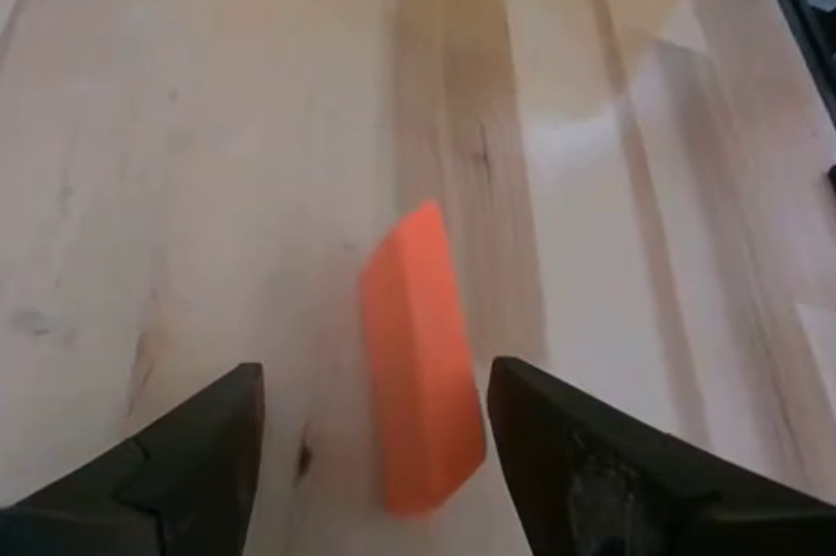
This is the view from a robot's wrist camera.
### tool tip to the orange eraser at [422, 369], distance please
0.8 cm

